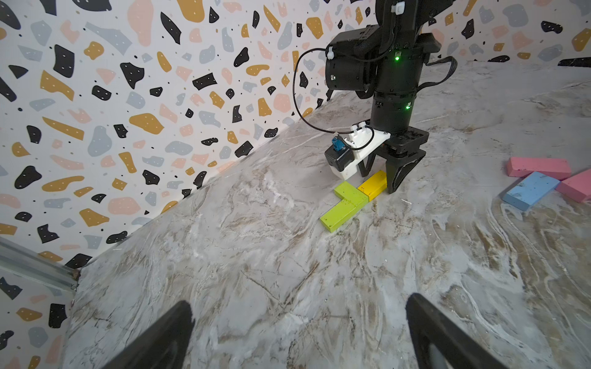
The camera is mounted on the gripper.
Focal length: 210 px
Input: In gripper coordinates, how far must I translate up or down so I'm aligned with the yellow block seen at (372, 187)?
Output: In the gripper's frame, the vertical correction needed to align with the yellow block seen at (372, 187) is 7.6 cm down.
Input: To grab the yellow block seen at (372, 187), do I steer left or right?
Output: The side of the gripper that the yellow block seen at (372, 187) is on is the right.
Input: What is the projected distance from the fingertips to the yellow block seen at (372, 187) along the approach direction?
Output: The approach-axis offset between the TCP and the yellow block seen at (372, 187) is 27.7 cm.
